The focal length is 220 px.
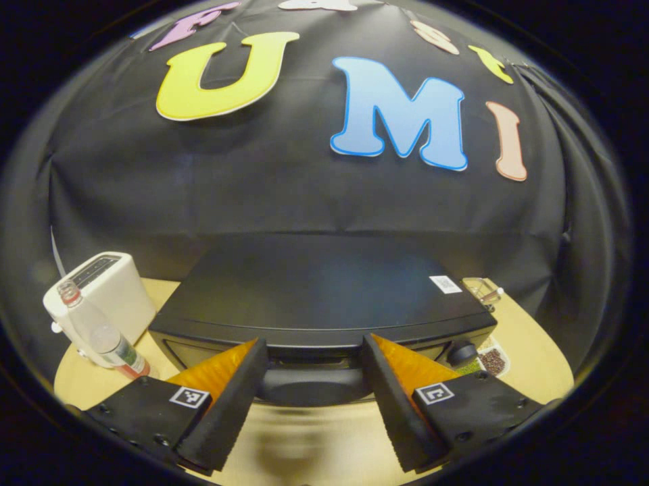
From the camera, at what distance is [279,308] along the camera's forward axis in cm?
18.2

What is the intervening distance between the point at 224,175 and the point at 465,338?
486mm

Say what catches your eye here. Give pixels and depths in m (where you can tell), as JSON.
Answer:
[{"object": "black electric oven", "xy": [315, 290], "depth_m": 0.213}, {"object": "curved door handle", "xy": [315, 386], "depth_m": 0.120}, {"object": "white toaster", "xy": [102, 290]}, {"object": "clear bottle", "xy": [102, 334]}]

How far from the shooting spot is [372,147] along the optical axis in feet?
1.297

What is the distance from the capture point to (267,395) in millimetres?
117

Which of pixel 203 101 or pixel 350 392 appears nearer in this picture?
pixel 350 392

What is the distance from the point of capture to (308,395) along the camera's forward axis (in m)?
0.121

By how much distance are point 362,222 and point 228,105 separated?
1.324ft

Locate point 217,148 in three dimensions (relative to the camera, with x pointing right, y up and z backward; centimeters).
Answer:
(-21.0, 21.8, -35.5)

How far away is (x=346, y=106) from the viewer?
35.4 cm

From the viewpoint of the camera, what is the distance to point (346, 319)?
0.569 ft

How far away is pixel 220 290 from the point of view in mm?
197

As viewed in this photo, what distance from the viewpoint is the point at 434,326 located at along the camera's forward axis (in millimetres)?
166

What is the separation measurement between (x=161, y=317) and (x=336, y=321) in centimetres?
15.8

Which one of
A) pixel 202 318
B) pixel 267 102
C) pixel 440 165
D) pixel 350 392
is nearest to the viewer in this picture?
pixel 350 392

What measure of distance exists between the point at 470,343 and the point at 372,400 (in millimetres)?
167

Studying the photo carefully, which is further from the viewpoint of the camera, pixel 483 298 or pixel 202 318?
pixel 483 298

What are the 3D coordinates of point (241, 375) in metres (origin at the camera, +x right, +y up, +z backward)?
(-0.042, -0.078, -0.086)
